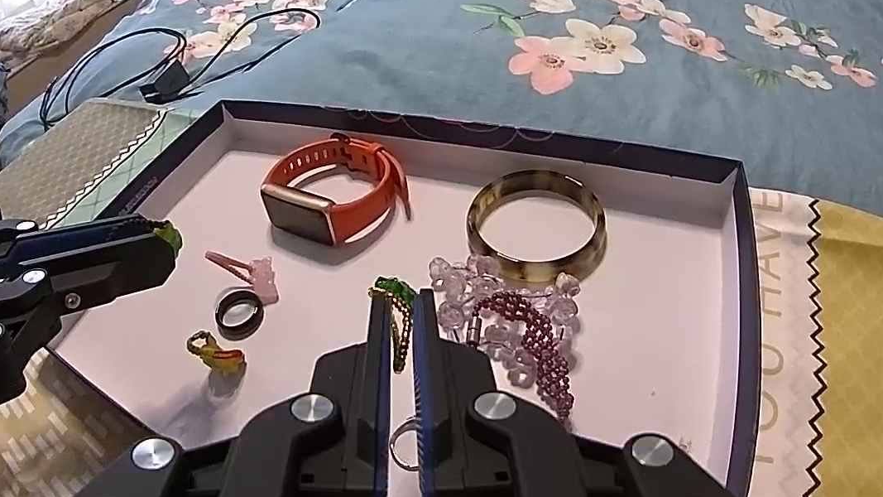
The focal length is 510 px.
[INFO] the orange watch seen at [309, 214] width estimate: 0.068 m
[INFO] depth order the shallow white tray seen at [672, 327] vs the small pink clip seen at [258, 275] - farther: The small pink clip
[INFO] estimated depth of the orange watch seen at [309, 214]: 0.224 m
